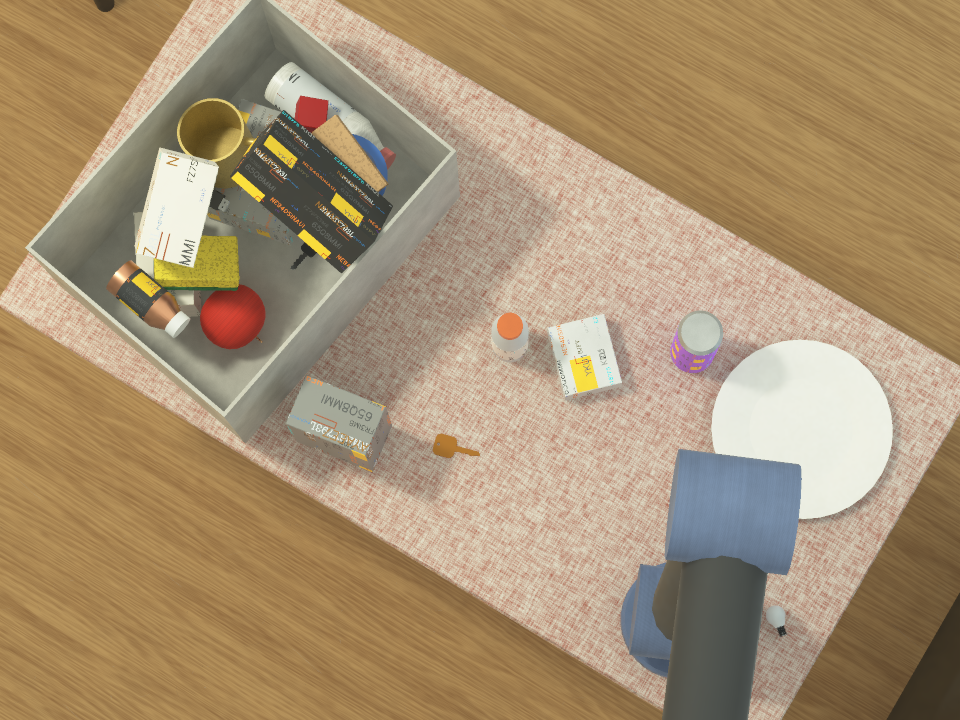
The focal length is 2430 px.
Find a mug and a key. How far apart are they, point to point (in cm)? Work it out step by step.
Mug: at (215, 136), depth ≈ 290.6 cm
Key: at (450, 447), depth ≈ 291.7 cm
Offset across the image ≈ 46.7 cm
Depth offset = 291.7 - 290.6 = 1.1 cm
Straight-line distance = √(offset across the image² + depth offset²) = √(46.7² + 1.1²) = 46.7 cm
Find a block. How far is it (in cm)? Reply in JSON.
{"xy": [311, 112], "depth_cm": 282.4}
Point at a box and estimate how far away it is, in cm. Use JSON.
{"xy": [339, 423], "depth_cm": 277.2}
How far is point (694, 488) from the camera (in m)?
2.215
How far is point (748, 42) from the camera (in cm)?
366.3
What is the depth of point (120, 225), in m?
2.968
